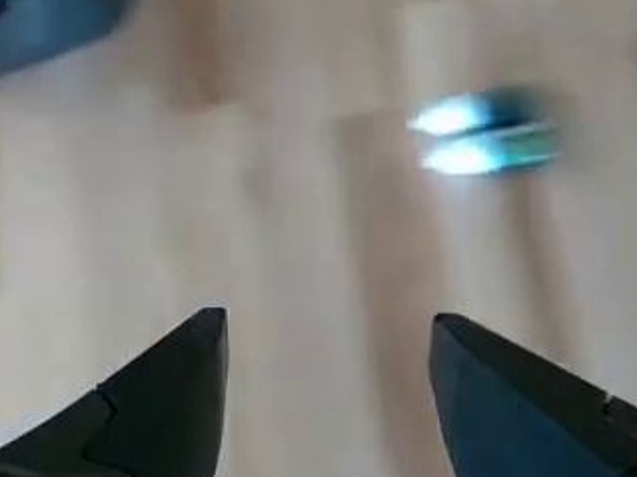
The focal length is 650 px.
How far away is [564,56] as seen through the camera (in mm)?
304

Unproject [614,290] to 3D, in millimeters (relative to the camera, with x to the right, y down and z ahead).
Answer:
(126, 22, 284)

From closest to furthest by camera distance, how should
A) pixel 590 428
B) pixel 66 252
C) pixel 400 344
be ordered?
pixel 590 428 → pixel 400 344 → pixel 66 252

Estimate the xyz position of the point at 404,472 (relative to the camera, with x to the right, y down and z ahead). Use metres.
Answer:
(0.036, 0.100, 0.279)

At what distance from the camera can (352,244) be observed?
29.9 centimetres

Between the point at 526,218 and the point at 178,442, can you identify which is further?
the point at 526,218

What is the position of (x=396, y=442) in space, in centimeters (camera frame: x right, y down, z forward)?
(3.3, 8.8, 28.1)

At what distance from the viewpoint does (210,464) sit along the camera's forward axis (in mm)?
91

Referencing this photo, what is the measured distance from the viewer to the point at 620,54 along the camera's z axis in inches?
11.88

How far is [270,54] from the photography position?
0.32 meters

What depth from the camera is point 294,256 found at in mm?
301

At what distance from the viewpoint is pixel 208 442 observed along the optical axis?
8.9 centimetres

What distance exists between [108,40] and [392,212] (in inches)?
6.82

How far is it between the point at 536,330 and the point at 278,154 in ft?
0.46

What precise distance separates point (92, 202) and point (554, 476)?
28.5 centimetres

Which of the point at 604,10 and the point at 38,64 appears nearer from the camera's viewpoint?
the point at 604,10

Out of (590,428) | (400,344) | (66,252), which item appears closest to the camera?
(590,428)

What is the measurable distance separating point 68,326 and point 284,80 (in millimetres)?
159

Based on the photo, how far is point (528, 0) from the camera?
31.1cm

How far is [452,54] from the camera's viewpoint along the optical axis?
0.31 m

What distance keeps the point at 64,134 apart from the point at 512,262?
22.7cm

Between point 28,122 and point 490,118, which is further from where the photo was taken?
point 28,122

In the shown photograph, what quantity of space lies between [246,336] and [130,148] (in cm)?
11.1
